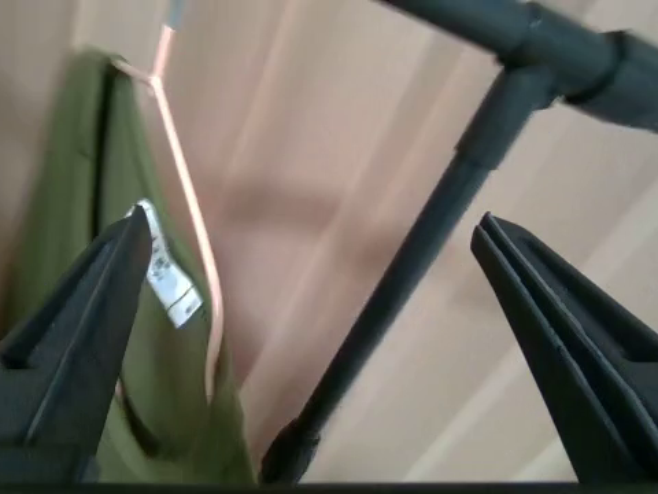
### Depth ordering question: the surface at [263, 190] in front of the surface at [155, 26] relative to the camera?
No

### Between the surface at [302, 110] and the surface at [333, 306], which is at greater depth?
The surface at [333, 306], by depth.

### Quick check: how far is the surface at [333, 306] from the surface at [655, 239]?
Estimated: 436mm.

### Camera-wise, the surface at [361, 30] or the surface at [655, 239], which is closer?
That's the surface at [361, 30].

